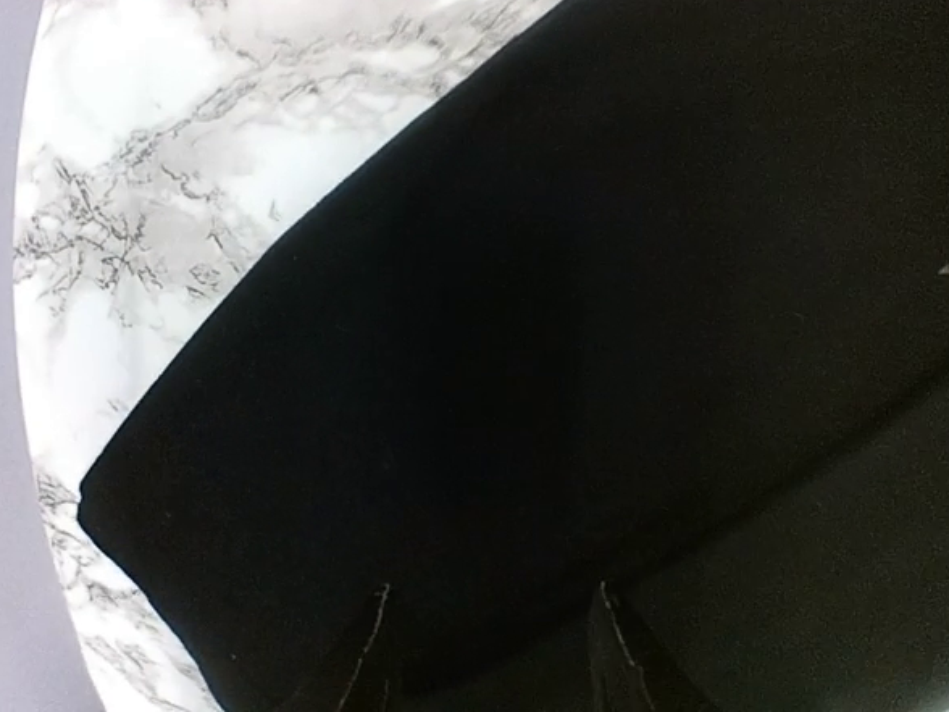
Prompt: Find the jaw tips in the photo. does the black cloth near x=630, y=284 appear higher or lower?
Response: Higher.

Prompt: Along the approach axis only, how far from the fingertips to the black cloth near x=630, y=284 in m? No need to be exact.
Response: 0.06 m.

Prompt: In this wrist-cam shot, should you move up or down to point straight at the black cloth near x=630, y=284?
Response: Up.

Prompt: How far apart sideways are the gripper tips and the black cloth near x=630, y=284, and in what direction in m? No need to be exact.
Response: Right 0.03 m.

